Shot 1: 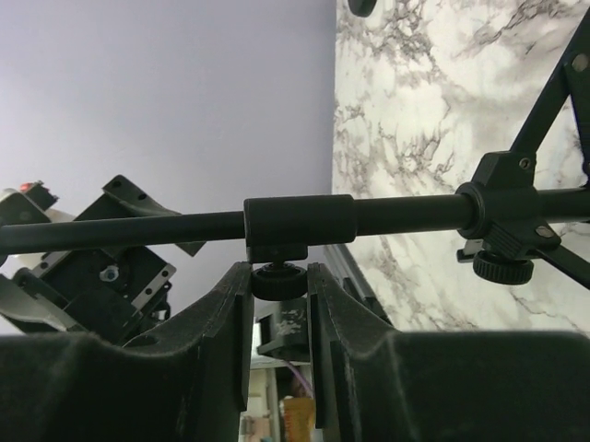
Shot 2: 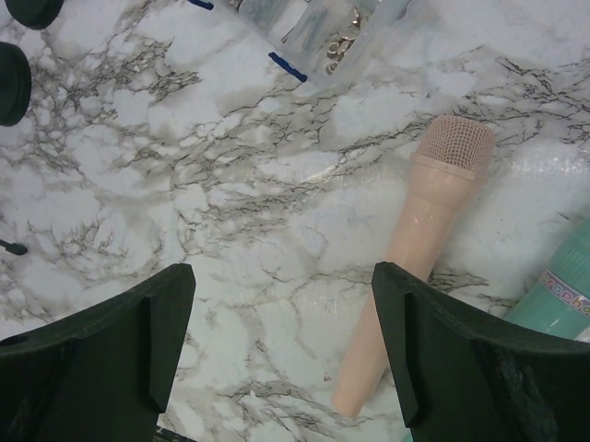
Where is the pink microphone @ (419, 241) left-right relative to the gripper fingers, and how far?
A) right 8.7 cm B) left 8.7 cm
A
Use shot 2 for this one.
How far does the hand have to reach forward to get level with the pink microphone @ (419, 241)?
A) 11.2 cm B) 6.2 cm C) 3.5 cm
B
